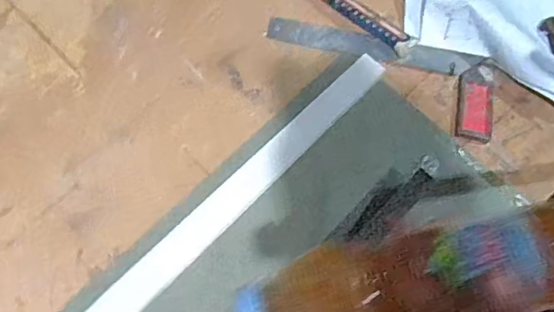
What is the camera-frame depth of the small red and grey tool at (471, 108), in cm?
64.2
